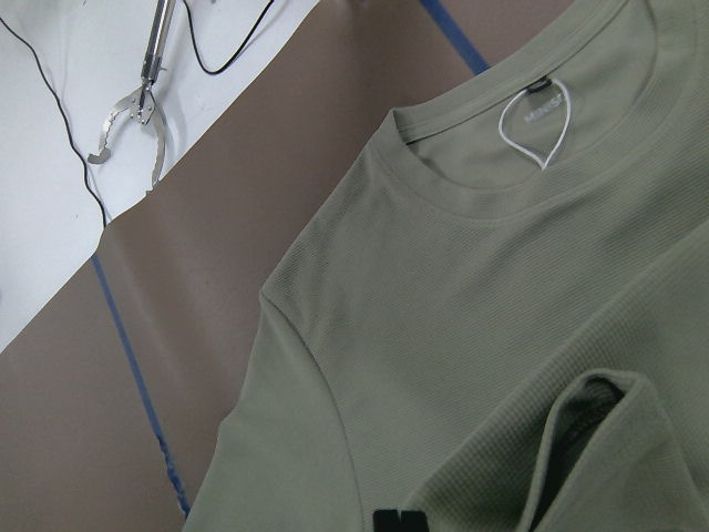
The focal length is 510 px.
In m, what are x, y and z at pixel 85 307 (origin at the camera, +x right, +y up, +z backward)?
(-0.278, -0.045, -0.528)

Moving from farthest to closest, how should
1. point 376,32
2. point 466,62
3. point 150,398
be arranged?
point 150,398
point 376,32
point 466,62

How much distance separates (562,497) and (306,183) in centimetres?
27.9

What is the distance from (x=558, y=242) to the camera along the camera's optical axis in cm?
29.7

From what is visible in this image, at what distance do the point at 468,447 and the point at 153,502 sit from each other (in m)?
0.385

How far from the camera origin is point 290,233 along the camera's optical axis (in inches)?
15.73

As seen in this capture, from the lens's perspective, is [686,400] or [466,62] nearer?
[686,400]

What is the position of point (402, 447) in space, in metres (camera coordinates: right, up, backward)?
(0.031, -0.120, -0.337)

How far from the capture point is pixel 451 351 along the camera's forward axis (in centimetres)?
32.5

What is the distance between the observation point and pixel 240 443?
0.409 m

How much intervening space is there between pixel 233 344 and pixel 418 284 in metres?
0.172

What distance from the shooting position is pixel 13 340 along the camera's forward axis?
0.596 meters

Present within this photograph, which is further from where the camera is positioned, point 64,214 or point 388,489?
point 64,214

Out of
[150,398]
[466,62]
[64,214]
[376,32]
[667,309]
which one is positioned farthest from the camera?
[64,214]

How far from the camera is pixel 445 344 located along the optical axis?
32.8cm

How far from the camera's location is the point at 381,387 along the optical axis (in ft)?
1.143

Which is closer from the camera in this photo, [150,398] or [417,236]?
[417,236]

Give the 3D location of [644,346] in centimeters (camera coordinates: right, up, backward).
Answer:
(11.7, -3.3, -20.7)

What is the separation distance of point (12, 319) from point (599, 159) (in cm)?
85.6

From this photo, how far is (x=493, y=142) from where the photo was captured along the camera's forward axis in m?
0.321

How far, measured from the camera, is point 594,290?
286 mm

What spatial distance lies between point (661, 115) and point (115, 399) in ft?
1.636

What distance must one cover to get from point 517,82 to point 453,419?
213 mm
